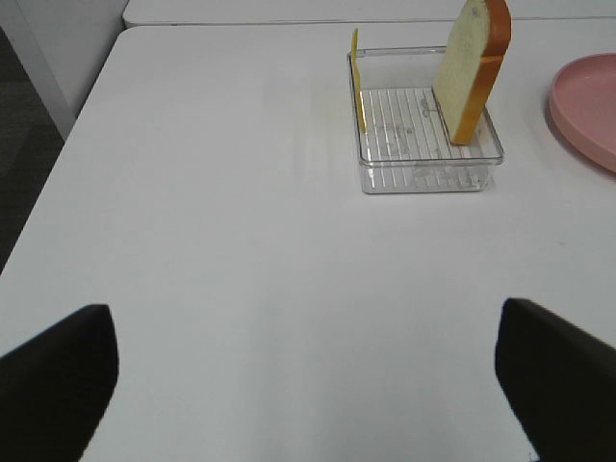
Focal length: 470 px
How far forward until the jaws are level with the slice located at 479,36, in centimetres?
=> 37.2 centimetres ahead.
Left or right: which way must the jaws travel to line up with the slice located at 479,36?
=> Right, no doubt.
